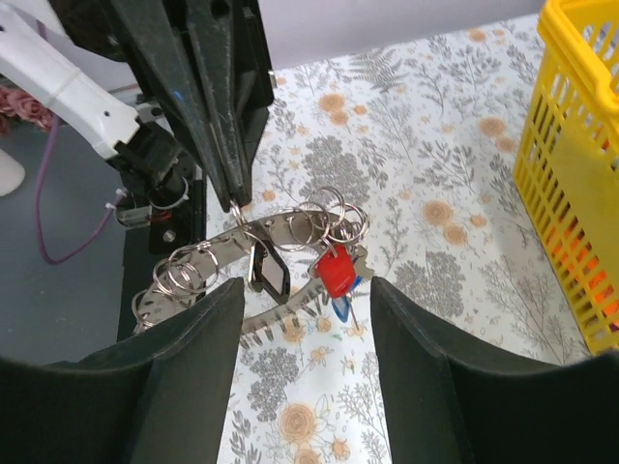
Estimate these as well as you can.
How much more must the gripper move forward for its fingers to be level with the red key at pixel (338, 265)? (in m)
That'd be 0.023 m.
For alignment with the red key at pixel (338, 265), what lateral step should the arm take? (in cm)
Close to 1.5 cm right.
